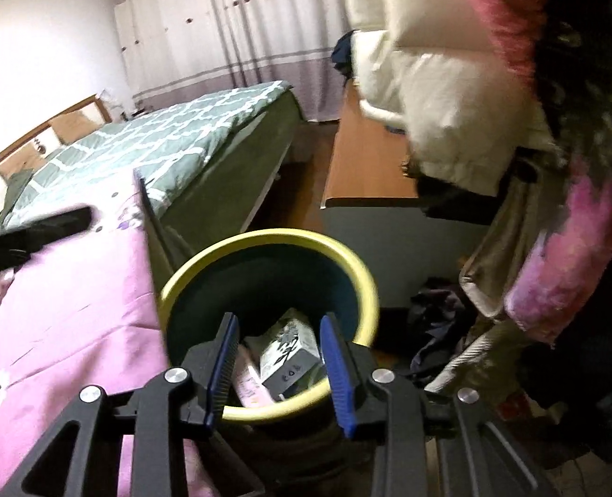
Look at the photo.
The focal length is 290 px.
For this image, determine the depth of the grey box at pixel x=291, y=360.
31.3 cm

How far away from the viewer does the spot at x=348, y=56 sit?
178.7 cm

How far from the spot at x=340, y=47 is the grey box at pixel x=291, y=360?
223.7 cm

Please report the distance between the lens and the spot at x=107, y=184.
43.0 cm

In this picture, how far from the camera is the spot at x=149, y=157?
109.9 cm

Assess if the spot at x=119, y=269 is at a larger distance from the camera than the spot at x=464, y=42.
yes

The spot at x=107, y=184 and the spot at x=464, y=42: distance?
56.7 cm

